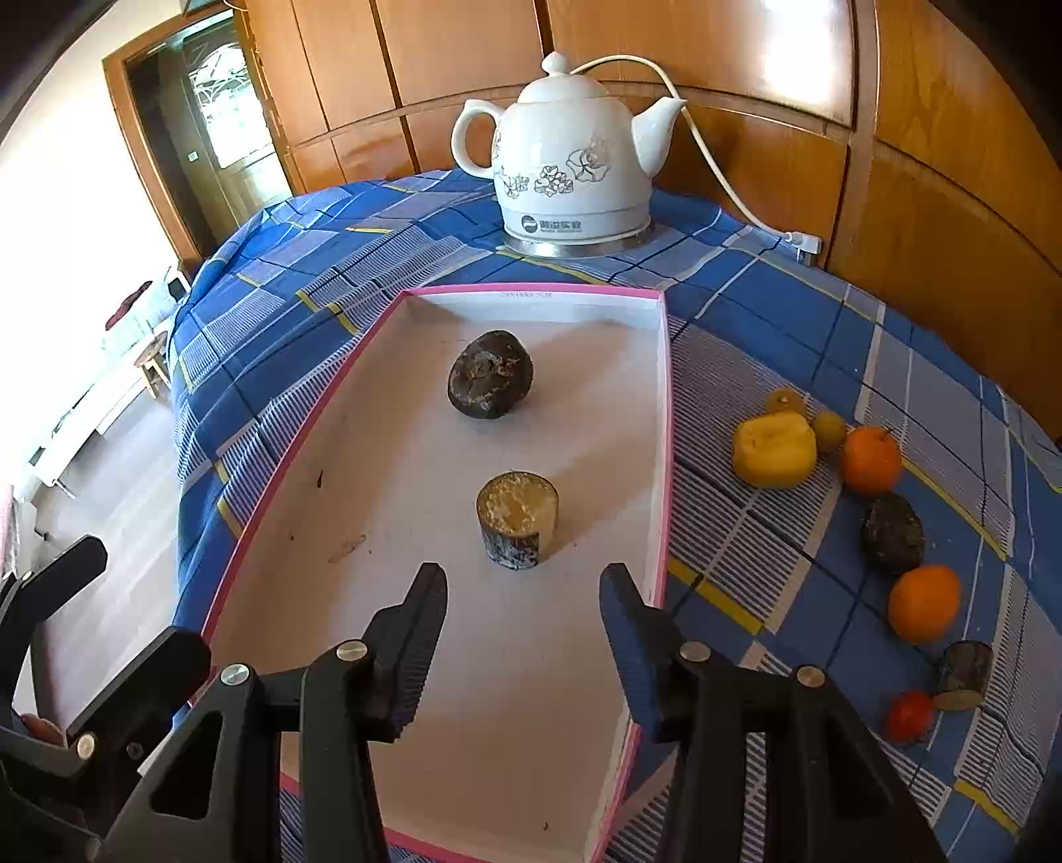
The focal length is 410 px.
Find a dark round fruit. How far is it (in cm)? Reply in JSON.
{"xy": [492, 372], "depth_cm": 20.6}
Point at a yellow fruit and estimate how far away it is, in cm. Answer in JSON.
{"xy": [776, 453], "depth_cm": 16.7}
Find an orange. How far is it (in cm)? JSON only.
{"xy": [871, 465], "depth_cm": 15.2}
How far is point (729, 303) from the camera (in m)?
0.264
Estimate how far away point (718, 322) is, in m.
0.252
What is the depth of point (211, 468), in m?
0.242
